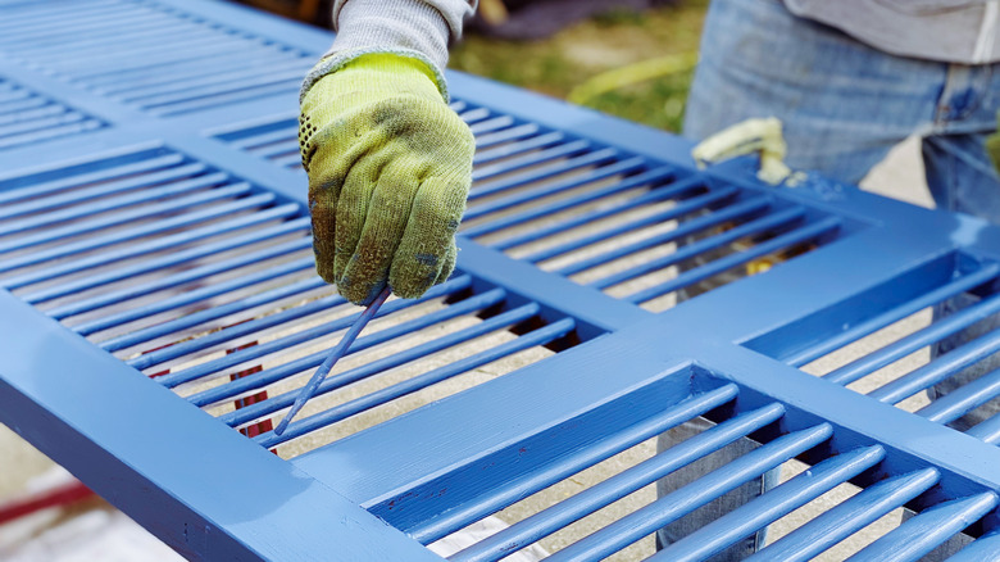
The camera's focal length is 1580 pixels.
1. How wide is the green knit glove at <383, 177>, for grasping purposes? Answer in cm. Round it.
Roughly 10 cm.
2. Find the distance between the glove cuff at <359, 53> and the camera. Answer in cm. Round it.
Its depth is about 102 cm.
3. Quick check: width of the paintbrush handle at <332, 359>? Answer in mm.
Somewhere near 7 mm.
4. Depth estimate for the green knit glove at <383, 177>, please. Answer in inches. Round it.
Around 37 in.
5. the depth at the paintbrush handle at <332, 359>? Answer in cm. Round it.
Roughly 99 cm from the viewpoint.
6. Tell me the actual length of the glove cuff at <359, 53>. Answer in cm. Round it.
My estimate is 8 cm.
